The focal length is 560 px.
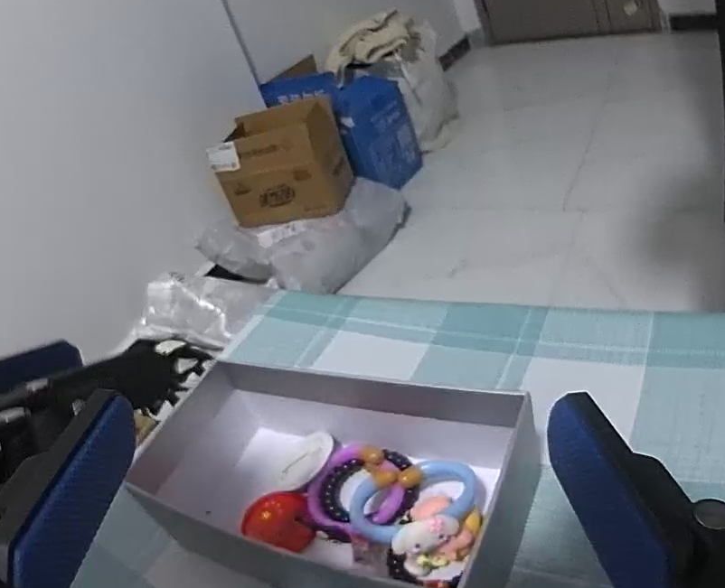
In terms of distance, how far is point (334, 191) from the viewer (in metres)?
1.214

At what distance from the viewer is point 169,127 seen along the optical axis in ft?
3.909

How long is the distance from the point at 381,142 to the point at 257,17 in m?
0.493

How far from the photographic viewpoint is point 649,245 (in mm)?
1008

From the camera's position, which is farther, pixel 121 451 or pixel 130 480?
pixel 130 480

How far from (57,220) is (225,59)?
1.988 feet

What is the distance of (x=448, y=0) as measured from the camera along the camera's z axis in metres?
2.265

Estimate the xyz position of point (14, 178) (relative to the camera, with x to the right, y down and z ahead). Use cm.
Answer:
(-67.4, -21.1, 91.3)

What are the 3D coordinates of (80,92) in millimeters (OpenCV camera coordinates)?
(-587, -410, 997)

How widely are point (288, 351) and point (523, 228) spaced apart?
91.2cm

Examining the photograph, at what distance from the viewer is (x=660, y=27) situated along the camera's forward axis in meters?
1.948

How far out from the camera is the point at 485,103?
1.835 meters

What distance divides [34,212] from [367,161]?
804mm

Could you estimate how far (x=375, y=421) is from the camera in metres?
0.290

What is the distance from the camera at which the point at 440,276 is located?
1.156 meters

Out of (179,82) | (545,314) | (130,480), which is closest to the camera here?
(130,480)

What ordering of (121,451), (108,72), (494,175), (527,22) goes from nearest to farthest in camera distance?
(121,451) < (108,72) < (494,175) < (527,22)

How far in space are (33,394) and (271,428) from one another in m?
0.223

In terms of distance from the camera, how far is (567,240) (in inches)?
43.69

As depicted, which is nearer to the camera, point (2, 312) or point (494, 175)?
point (2, 312)

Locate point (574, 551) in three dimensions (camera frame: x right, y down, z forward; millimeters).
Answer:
(97, 119, 223)

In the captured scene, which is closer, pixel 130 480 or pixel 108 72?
pixel 130 480

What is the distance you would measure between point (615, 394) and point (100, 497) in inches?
10.69
